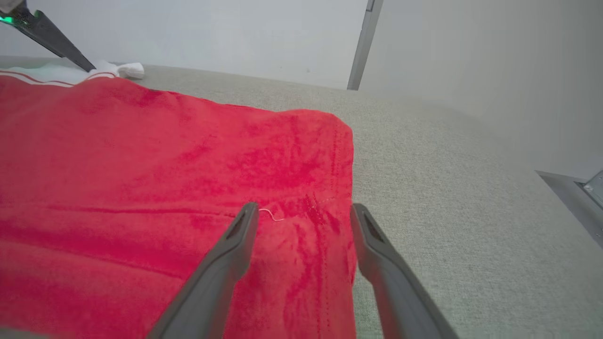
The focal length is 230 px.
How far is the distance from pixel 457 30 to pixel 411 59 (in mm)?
105

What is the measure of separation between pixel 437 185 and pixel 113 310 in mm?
249

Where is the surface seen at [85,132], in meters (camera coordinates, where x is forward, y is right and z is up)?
(0.192, -0.185, 0.032)

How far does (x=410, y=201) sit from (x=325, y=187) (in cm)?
8.0

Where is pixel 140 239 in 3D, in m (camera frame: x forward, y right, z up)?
(0.129, -0.091, -0.040)

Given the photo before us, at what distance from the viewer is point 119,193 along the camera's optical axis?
0.502 ft

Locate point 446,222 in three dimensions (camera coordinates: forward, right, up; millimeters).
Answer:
(186, 118, -43)

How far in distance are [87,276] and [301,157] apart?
0.488ft

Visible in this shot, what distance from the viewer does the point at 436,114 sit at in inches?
12.93

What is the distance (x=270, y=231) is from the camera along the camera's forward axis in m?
0.142

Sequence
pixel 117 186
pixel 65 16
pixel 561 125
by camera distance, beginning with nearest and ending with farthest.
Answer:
1. pixel 117 186
2. pixel 65 16
3. pixel 561 125

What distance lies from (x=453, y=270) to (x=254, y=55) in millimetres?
552

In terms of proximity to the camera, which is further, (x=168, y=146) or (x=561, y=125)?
(x=561, y=125)

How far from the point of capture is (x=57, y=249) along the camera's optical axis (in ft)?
0.404

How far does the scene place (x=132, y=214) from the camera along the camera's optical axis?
0.139 meters

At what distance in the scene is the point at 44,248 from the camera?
0.120 m

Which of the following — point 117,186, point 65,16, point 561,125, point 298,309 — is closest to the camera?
point 298,309

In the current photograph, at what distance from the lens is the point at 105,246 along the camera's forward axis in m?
0.126

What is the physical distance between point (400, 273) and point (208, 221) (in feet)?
0.368

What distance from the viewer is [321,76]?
56.9 cm

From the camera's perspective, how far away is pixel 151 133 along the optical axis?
7.95 inches

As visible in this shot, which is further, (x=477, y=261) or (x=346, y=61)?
(x=346, y=61)

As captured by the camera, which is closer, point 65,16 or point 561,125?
point 65,16
